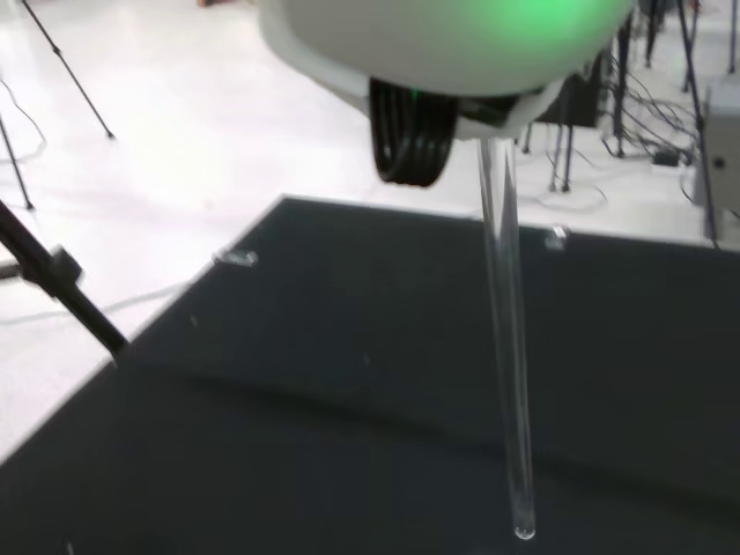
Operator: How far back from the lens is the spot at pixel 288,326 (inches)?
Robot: 26.4
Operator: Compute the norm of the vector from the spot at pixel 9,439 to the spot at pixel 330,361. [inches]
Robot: 49.3
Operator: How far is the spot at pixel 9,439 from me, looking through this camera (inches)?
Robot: 61.9
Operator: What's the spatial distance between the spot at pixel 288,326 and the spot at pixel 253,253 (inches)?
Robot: 5.9
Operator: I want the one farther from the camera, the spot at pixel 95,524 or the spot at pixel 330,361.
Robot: spot at pixel 330,361
